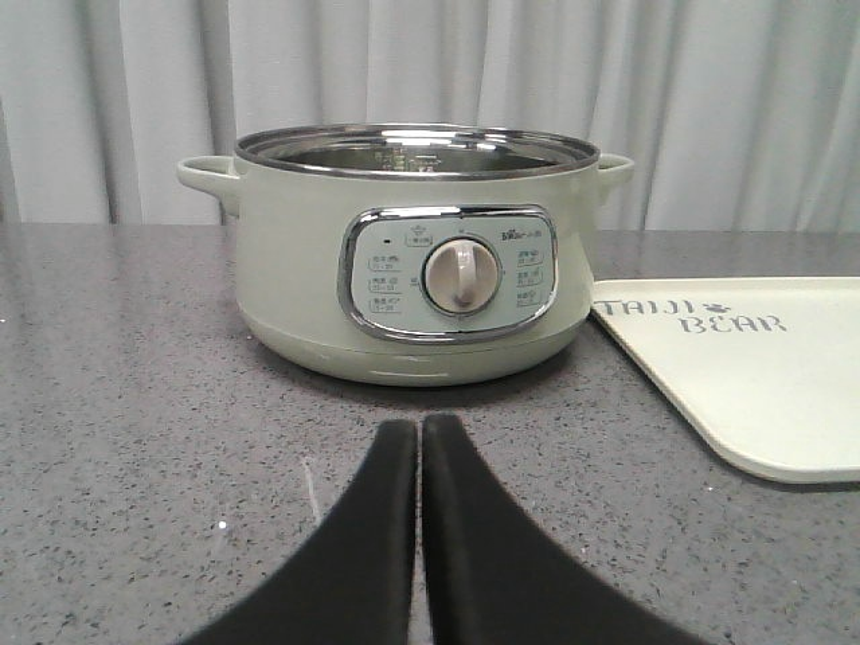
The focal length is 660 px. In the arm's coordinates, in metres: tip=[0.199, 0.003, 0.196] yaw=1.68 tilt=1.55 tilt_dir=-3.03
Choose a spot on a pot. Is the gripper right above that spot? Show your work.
Pot: at (417, 255)
Going straight down, the gripper lands: below the picture
Error right in the picture ≈ 0.004 m
Error up in the picture ≈ 0.224 m
Picture right, in the arm's axes = (cos(yaw), sin(yaw)) = (cos(1.68), sin(1.68)) = (-0.109, 0.994)
Picture up, in the arm's axes = (-sin(yaw), cos(yaw)) = (-0.994, -0.109)
Move = error right × picture right + error up × picture up = 0.004 × (-0.109, 0.994) + 0.224 × (-0.994, -0.109) = (-0.223, -0.020) m
Target = tip + move = (0.199, 0.003) + (-0.223, -0.020) = (-0.024, -0.017) m
Distance to move = √((-0.223)² + (-0.020)²) = 0.224 m
Lined up (within 0.02 m)? 0.224 ≥ 0.02, so no
